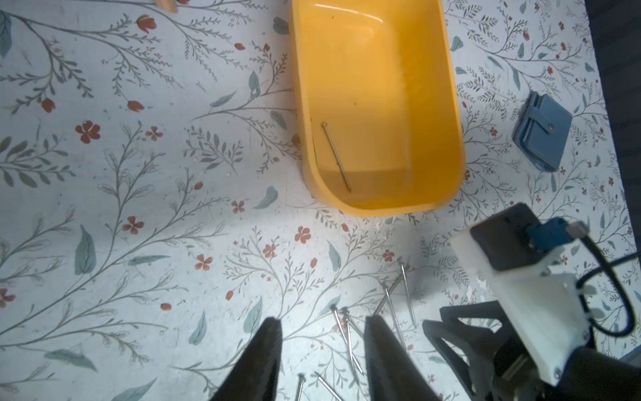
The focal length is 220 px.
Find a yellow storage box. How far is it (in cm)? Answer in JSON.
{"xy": [382, 86], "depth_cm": 27.8}
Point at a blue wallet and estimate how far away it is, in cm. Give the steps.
Position in the image: (541, 133)
Edges: (532, 163), (551, 97)
Size in pixels = √((551 - 532)² + (163 - 97)²) = 69 px
Physical size ≈ 10.8 cm
Distance from the camera = focal length · physical size / size in pixels = 220 · 10.8 / 69 = 34.4 cm
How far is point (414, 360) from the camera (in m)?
0.256
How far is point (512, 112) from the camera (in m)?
0.357
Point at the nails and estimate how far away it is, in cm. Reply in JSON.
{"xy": [349, 333], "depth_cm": 23.5}
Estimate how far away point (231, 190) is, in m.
0.213
